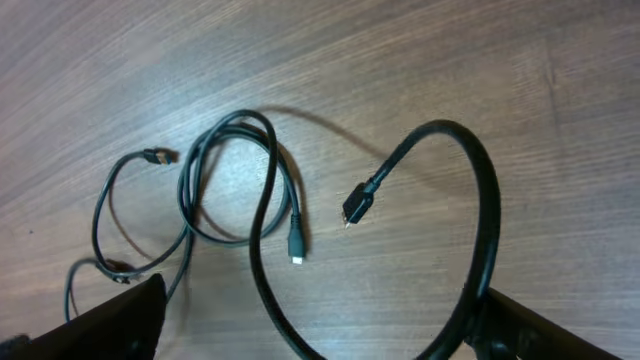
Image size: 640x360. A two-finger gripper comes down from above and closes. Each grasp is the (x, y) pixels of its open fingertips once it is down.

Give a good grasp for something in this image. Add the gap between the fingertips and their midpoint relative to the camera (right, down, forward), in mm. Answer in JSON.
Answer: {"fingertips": [[241, 215], [280, 225]], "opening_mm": 41, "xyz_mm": [-51, 37, 295]}

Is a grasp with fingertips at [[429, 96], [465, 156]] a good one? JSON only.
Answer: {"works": true}

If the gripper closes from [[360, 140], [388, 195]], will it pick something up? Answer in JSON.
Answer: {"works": false, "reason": "slips"}

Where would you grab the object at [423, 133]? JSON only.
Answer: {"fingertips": [[357, 162], [479, 145]]}

